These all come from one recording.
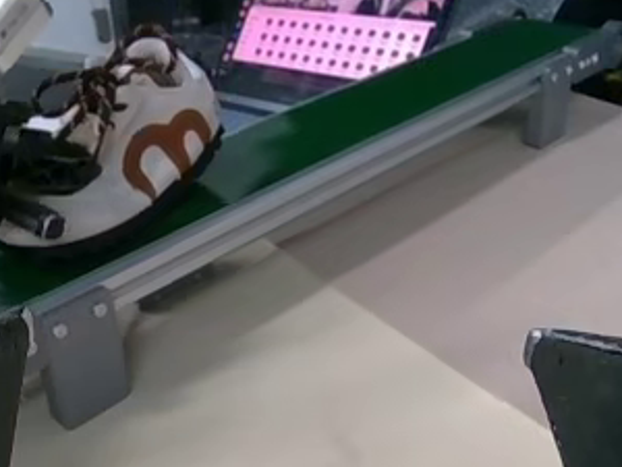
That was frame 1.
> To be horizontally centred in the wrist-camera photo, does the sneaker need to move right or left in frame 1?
right
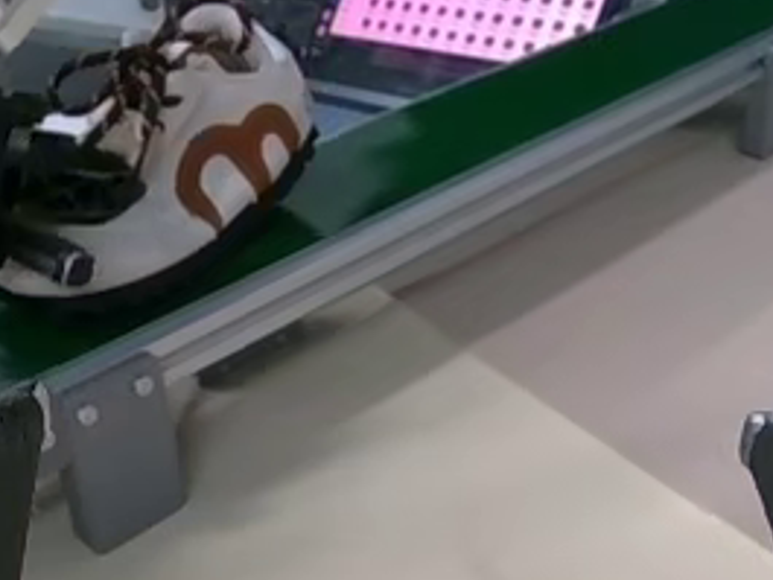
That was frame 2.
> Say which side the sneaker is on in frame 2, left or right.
left
